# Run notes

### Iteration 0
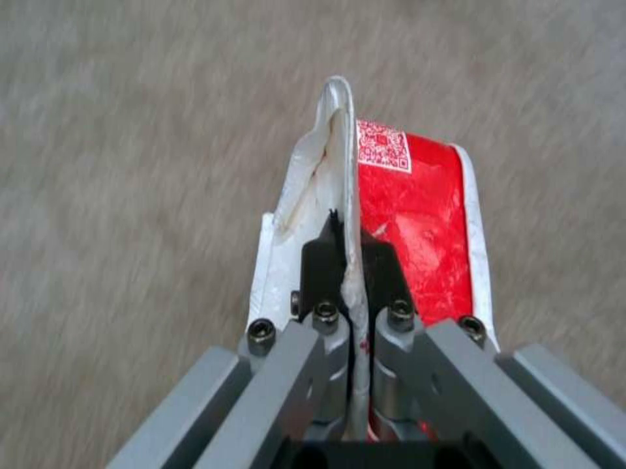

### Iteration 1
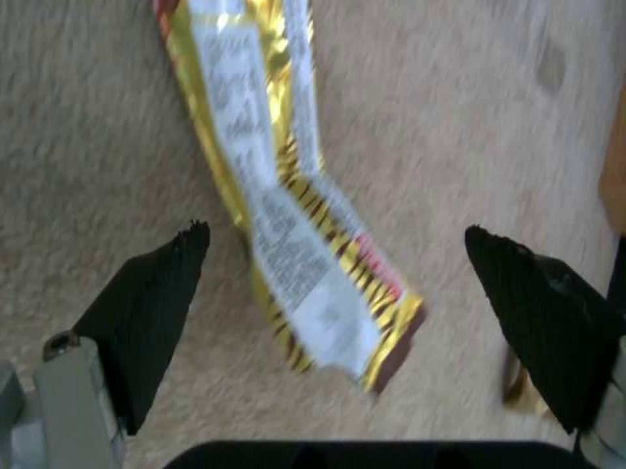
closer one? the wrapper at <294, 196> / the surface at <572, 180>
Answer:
wrapper at <294, 196>
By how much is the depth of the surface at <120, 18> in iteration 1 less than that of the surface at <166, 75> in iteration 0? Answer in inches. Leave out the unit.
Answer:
3.5
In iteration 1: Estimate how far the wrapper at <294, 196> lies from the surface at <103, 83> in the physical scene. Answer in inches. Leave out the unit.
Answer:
3.1
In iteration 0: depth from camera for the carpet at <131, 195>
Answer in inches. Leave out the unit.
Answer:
6.6
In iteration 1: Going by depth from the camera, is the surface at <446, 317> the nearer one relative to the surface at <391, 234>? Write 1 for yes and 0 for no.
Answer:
0
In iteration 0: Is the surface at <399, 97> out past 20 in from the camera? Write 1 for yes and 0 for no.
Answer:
0
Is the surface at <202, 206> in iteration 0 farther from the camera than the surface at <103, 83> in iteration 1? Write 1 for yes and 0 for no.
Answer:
1
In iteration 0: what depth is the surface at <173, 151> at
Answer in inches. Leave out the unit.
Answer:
7.1
